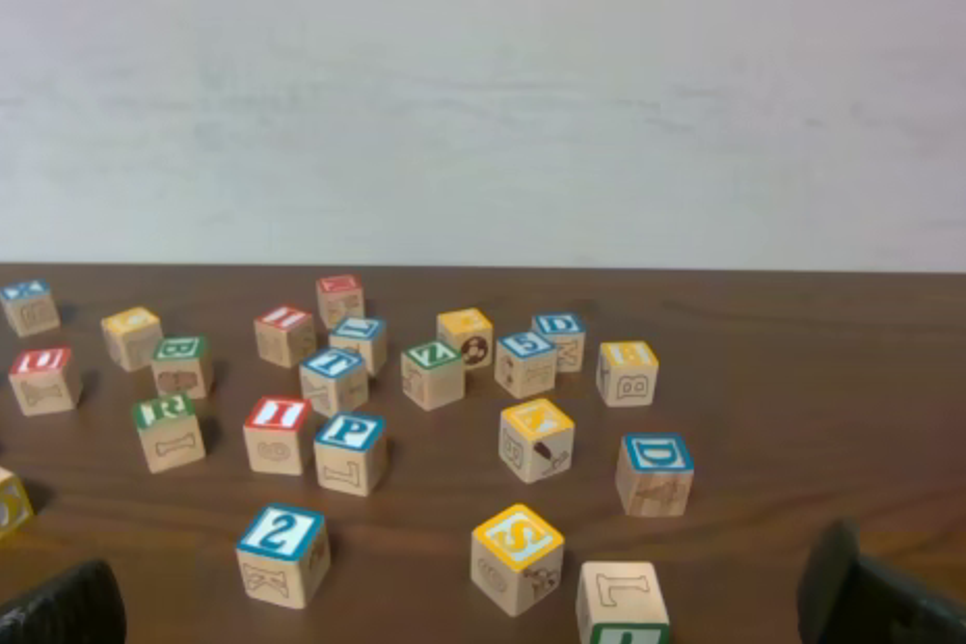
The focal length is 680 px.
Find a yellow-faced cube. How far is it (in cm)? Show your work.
Pixel: (514, 541)
Edge pixels: (481, 523), (549, 591)
Size in pixels = √((549 - 481)² + (591 - 523)²) = 96 px
Actual size ≈ 4.0 cm
Depth = focal length × actual size / size in pixels = 680 × 4.0 / 96 = 28.3 cm
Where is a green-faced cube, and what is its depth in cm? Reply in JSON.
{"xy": [620, 601], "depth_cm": 25.8}
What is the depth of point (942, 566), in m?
0.31
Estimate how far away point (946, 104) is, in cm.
53.3
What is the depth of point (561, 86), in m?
0.53
